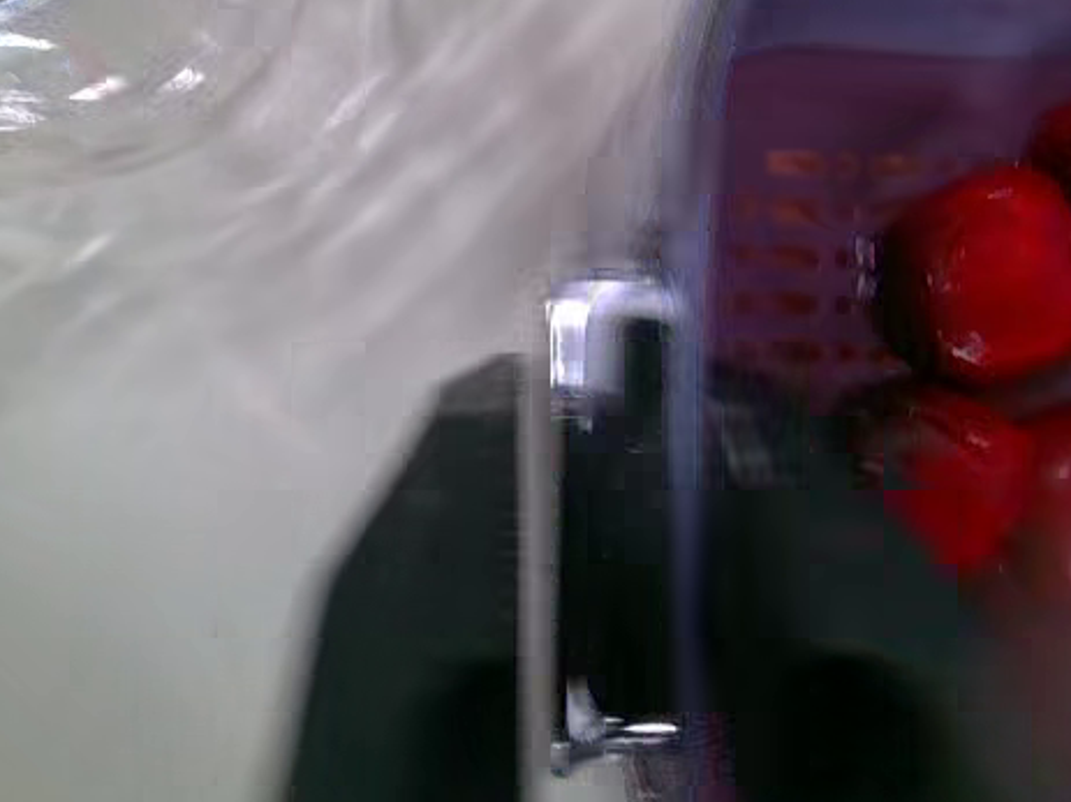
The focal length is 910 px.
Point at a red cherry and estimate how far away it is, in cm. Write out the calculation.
Location: (984, 299)
Opposite edges: (945, 188), (1020, 374)
Span in pixels = √((1020 - 945)² + (374 - 188)²) = 201 px
Physical span ≈ 2.9 cm
Depth = focal length × physical span / span in pixels = 910 × 2.9 / 201 = 13.1 cm
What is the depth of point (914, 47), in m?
0.137
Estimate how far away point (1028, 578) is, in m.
0.129
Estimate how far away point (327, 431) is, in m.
0.163
